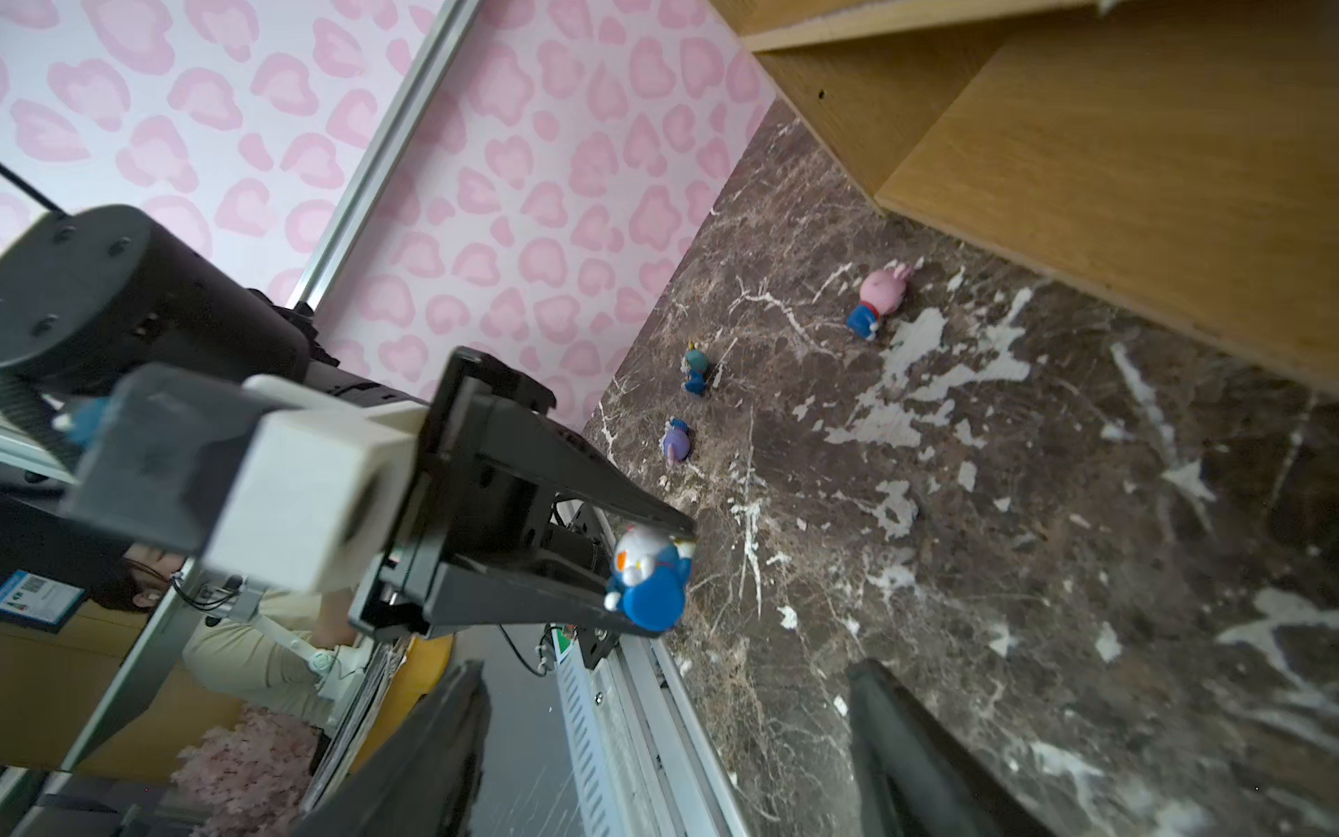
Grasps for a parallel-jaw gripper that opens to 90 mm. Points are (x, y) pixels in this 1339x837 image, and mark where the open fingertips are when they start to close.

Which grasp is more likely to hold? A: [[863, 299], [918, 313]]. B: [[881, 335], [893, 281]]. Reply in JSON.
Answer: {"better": "A", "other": "blocked"}

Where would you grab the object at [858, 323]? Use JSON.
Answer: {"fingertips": [[841, 324], [902, 343]]}

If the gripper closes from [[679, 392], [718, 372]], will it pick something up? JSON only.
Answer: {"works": true}

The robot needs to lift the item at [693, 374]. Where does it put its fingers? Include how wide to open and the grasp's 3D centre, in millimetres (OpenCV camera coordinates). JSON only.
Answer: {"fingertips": [[694, 400], [704, 349]], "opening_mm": 64, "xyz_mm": [38, -47, 503]}

